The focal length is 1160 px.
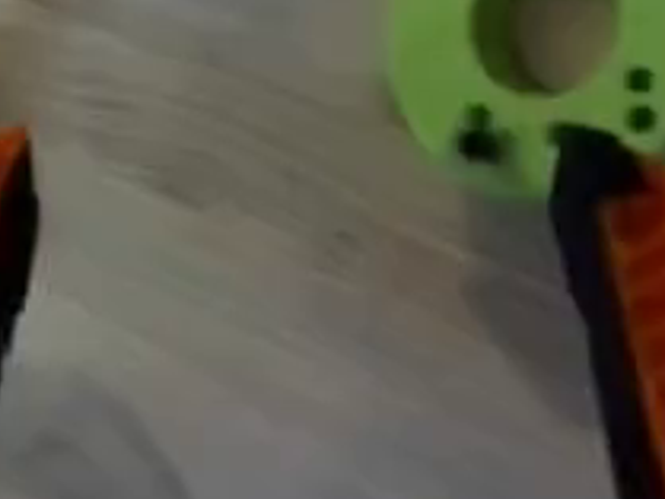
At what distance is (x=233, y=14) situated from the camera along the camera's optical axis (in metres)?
0.352

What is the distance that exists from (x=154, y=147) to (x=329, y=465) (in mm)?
114

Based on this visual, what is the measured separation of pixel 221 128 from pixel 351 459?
10.5 cm

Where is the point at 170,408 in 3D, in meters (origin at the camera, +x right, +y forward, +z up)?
(-0.051, 0.371, -0.049)

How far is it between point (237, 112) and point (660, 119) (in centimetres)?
13.9

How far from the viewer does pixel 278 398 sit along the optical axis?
347 millimetres

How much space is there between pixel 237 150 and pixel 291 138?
0.069ft

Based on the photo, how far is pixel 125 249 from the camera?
14.96 inches

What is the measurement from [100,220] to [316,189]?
0.293 ft

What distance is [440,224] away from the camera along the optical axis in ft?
1.029

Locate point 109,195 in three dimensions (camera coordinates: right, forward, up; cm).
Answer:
(-7.4, 38.4, 1.8)

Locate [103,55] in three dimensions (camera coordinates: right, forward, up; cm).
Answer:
(-7.7, 38.4, 6.5)

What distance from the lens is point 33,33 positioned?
1.328 ft

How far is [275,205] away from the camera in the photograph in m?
0.345

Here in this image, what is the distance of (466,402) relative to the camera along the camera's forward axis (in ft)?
1.024

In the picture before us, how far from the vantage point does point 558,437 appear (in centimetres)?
29.8

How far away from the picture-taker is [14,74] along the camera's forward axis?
411 millimetres

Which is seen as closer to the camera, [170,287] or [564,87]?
[564,87]
